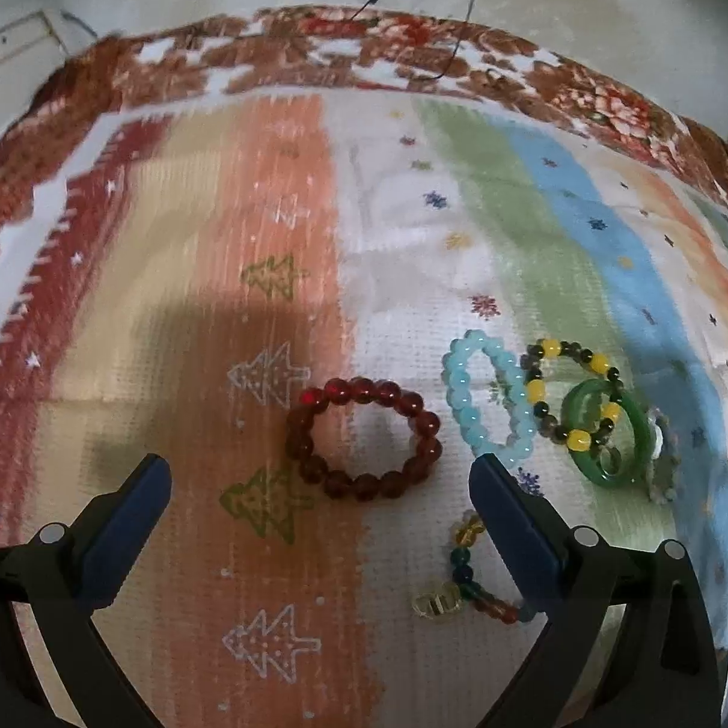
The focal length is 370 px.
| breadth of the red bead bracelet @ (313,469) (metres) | 0.075 |
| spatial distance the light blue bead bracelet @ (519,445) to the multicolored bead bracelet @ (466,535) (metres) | 0.059 |
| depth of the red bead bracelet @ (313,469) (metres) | 0.170 |
